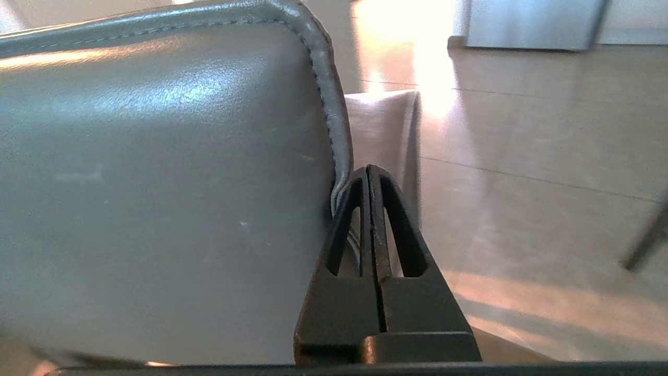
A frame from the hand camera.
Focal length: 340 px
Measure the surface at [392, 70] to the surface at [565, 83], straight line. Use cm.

91.1 cm.

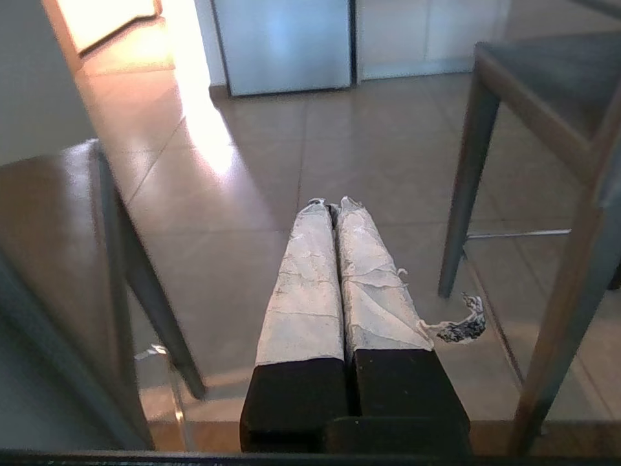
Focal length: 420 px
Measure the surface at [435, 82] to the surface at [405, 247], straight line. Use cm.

124.1 cm.

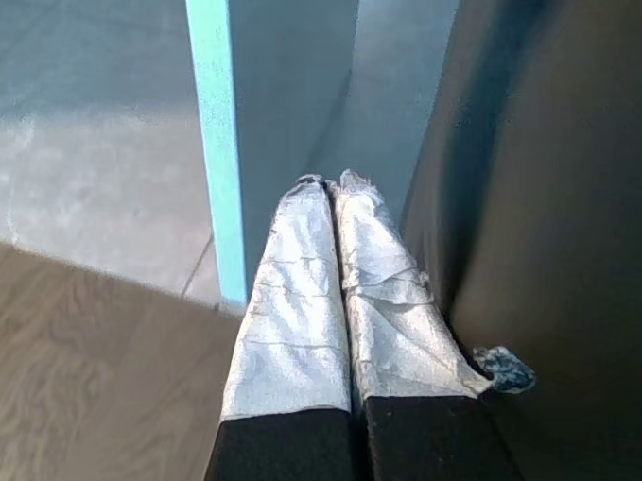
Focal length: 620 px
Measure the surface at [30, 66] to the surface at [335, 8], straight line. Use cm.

67.0 cm.

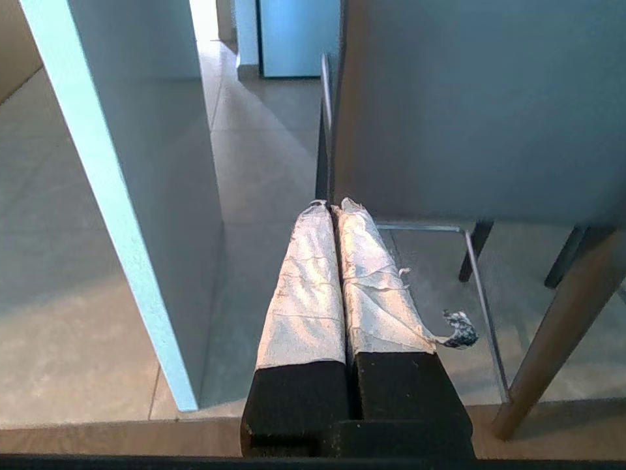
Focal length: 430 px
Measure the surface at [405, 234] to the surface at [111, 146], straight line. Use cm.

97.1 cm.

